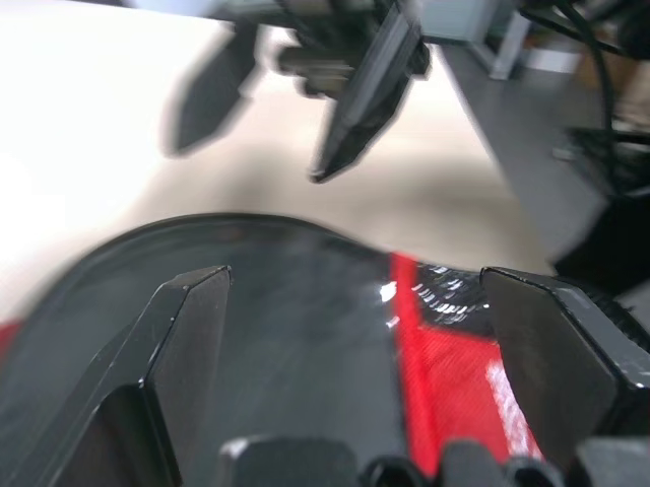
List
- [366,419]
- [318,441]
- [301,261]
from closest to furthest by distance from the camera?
[318,441], [366,419], [301,261]

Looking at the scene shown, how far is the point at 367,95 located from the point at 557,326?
0.096 m

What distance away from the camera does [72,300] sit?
17.6 cm

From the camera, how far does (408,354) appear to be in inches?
6.88

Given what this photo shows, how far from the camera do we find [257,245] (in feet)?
0.710

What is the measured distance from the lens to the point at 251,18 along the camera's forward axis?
0.586 feet

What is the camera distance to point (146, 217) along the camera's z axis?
9.48 inches

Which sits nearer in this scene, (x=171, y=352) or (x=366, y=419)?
(x=171, y=352)

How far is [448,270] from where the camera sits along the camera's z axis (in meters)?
0.215

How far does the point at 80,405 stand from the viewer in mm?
55

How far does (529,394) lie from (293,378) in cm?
10.1

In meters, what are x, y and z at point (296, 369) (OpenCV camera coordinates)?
(-0.012, 0.050, 0.164)

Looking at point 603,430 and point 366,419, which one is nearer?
point 603,430

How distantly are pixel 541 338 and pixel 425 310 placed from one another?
0.119 meters

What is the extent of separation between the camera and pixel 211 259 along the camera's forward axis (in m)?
0.206

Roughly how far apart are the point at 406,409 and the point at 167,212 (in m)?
0.179

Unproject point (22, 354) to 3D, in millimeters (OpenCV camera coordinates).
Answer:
(-119, 42, 154)

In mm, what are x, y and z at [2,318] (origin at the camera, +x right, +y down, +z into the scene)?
(-147, 32, 179)

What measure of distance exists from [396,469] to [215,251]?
0.167 m

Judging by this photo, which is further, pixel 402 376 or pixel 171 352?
pixel 402 376

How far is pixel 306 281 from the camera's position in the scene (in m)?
0.200

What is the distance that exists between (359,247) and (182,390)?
0.165 meters

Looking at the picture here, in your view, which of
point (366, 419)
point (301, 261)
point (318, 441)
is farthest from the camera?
point (301, 261)
